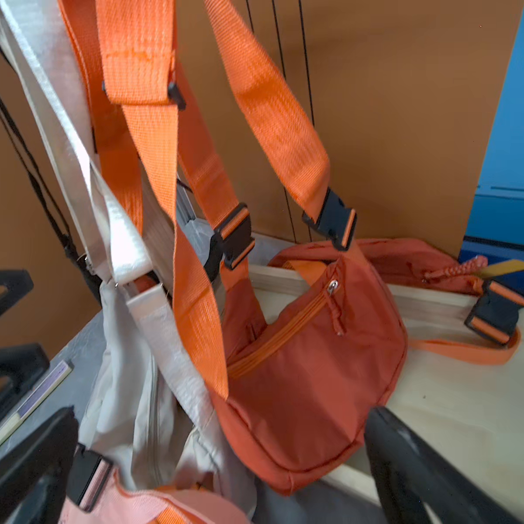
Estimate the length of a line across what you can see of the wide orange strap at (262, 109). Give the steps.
True span ≈ 3.4 cm
Edge pixels: (246, 118), (291, 93)
Span in pixels = √((291 - 246)² + (118 - 93)²) = 51 px
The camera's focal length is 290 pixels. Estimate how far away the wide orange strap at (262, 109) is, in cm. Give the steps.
Distance = focal length × true span / span in pixels = 290 × 3.4 / 51 = 19.3 cm
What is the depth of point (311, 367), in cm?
35.2
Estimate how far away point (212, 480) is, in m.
0.264
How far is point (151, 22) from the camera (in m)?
0.146
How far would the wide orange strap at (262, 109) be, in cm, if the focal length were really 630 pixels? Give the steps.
Distance = focal length × true span / span in pixels = 630 × 3.4 / 51 = 42.0 cm
